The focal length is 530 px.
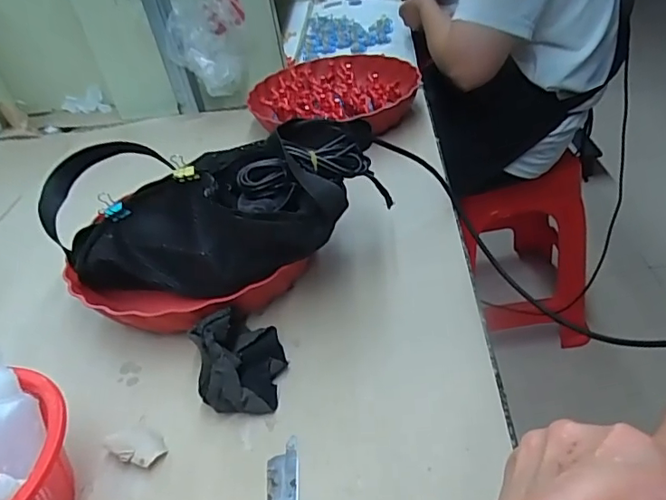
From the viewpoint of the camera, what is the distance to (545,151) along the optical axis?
0.92m

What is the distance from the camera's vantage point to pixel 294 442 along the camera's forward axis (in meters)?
0.38

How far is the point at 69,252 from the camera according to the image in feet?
1.71

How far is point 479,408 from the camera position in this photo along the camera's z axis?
1.233 feet

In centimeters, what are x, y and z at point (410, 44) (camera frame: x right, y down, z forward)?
(15.1, -39.5, 102.6)

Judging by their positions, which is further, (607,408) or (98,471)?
(607,408)

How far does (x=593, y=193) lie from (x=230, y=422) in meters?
1.68

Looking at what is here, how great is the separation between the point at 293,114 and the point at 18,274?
37.8 cm

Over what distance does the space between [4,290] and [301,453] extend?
33.9 cm

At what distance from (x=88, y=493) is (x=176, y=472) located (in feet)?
0.20

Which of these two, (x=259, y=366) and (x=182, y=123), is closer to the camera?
(x=259, y=366)

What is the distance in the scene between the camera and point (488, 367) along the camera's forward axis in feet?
1.33

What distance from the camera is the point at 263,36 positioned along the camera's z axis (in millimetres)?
1013

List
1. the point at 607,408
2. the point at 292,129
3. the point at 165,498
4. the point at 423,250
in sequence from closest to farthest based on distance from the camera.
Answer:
the point at 165,498 → the point at 292,129 → the point at 423,250 → the point at 607,408

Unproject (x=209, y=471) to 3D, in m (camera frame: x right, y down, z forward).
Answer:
(-0.085, 0.153, 0.373)

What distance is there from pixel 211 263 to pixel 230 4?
0.45 m

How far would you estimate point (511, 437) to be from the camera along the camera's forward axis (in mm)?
353

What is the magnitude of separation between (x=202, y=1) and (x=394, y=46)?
390mm

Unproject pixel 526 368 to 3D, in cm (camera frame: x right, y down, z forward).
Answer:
(46.7, 28.5, 125.5)

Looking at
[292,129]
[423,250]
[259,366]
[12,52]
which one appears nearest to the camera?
[259,366]

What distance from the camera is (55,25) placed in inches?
35.17

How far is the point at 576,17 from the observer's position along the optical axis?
80.4cm

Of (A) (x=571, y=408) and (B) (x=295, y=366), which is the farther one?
(A) (x=571, y=408)
